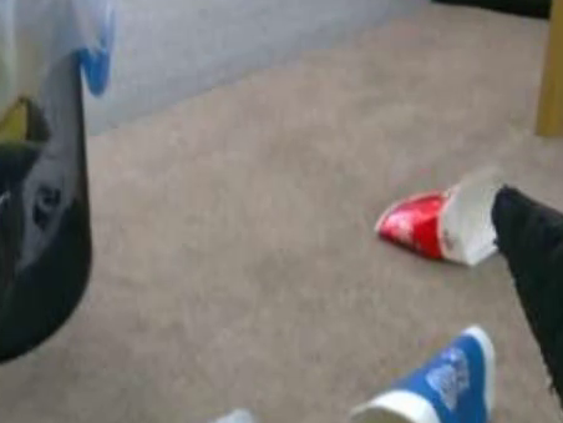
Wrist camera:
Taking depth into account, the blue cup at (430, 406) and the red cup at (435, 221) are 0.28 metres apart.
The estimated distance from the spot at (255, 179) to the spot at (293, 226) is 0.13 metres.
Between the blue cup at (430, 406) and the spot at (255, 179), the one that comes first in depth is the blue cup at (430, 406).
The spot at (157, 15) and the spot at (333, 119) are 0.86 metres apart.
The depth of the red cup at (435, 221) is 0.69 metres.
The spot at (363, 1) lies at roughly 1.76 metres from the camera.
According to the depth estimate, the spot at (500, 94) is 1.13 metres from the camera.
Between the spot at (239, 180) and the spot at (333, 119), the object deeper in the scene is the spot at (333, 119).
